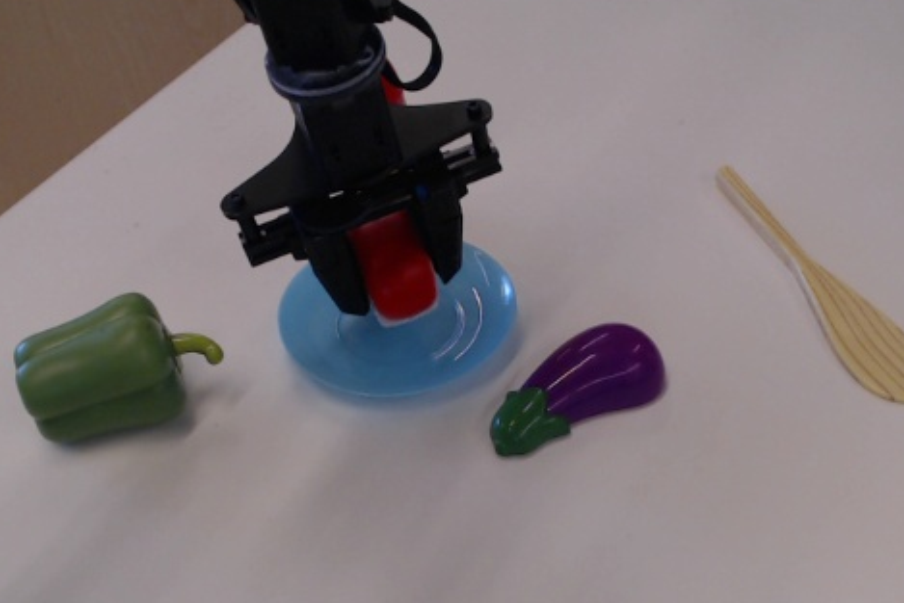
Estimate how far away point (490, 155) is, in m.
0.441
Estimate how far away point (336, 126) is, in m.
0.396
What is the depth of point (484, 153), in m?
0.442
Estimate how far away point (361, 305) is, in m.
0.463
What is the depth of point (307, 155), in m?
0.429
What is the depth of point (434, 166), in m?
0.434
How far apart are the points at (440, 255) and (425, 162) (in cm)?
4.0
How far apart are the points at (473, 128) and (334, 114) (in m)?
0.057
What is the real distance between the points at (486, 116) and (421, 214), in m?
0.055
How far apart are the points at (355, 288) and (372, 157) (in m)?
0.060
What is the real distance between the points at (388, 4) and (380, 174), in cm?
6.2
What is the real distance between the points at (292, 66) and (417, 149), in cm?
6.0
